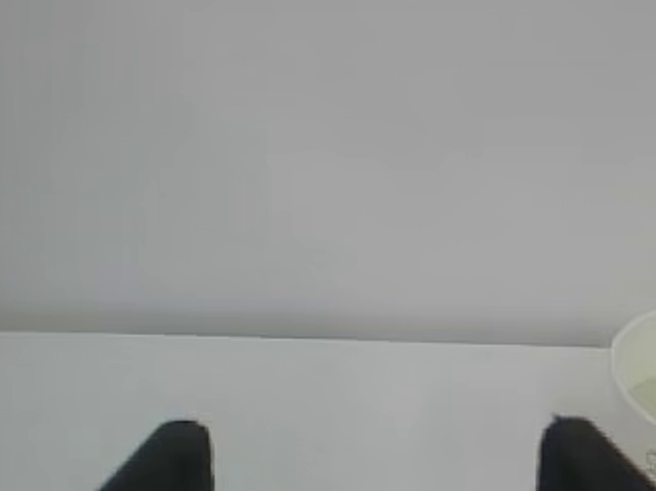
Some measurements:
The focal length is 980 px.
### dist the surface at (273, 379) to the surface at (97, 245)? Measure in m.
Straight line: 0.142m.

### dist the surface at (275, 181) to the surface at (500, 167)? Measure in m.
Straight line: 0.133m.

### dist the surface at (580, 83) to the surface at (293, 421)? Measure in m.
Straight line: 0.254m.

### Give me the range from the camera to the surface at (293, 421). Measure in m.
That's 0.583m.

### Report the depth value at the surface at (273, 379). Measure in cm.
I'd estimate 61.4cm.

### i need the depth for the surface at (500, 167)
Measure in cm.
Its depth is about 56.9cm.

